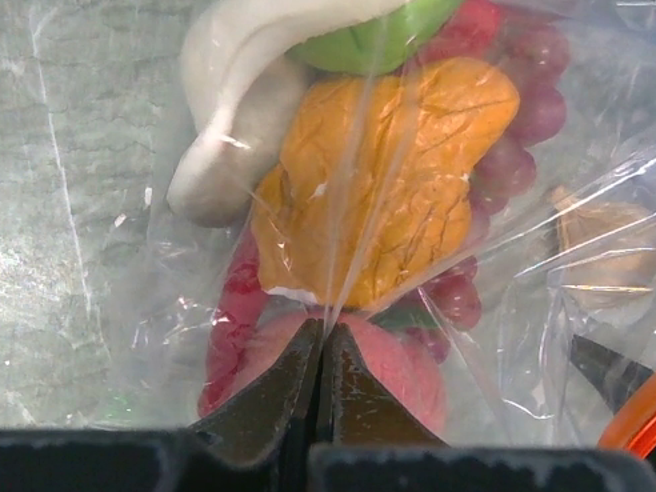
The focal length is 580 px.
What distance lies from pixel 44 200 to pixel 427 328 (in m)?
0.131

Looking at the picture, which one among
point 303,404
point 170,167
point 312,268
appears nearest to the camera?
point 303,404

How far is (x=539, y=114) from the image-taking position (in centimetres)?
18.8

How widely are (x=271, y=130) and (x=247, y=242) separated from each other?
0.121 feet

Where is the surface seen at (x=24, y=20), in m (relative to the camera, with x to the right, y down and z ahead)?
(-0.086, -0.064, 0.168)

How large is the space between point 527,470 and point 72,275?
0.193 m

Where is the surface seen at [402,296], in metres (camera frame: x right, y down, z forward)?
(0.023, 0.015, 0.173)

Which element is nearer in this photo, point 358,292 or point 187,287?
point 358,292

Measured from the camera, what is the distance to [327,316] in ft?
0.545

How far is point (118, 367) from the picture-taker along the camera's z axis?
0.216 metres

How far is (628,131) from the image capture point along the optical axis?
239mm

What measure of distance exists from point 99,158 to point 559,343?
0.187 m

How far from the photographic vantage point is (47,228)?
0.625 ft

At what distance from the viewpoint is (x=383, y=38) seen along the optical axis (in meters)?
0.146

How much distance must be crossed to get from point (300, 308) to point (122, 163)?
77 mm

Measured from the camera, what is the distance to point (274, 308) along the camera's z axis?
17.4cm

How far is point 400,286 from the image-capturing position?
0.169 meters

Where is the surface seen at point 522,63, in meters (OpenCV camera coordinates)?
(0.064, -0.060, 0.187)

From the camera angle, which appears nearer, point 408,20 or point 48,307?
point 408,20

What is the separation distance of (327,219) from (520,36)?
9.6cm

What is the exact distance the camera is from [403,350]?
0.178 meters

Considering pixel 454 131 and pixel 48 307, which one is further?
pixel 48 307

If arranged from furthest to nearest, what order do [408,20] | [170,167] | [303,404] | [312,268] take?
[170,167]
[312,268]
[408,20]
[303,404]
